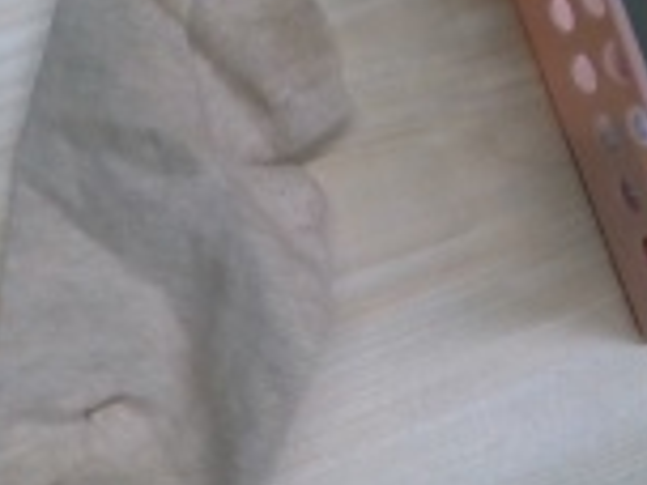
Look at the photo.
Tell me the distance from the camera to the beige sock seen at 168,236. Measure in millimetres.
232
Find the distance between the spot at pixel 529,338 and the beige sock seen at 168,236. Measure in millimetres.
98
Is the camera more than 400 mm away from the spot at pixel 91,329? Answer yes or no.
No.
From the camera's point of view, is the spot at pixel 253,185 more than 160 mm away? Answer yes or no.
Yes.
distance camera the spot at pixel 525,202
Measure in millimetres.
252
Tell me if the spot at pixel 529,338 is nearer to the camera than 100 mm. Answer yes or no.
No.
